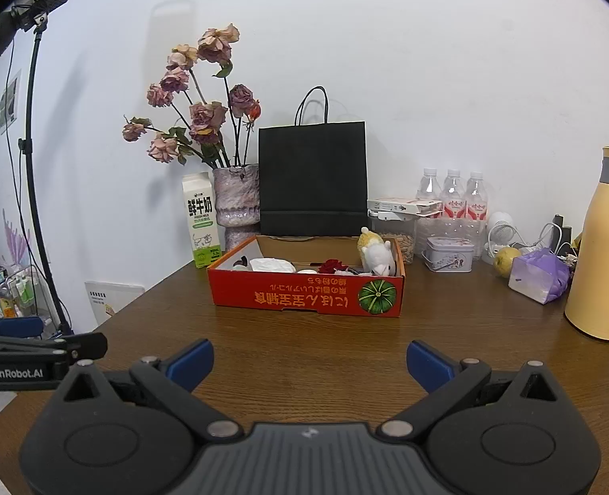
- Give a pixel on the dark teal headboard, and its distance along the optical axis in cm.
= Not visible
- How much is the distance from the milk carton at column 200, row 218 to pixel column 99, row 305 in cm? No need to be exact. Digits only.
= 87
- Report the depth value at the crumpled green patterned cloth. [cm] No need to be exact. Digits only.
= Not visible
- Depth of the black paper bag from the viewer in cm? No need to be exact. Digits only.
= 65
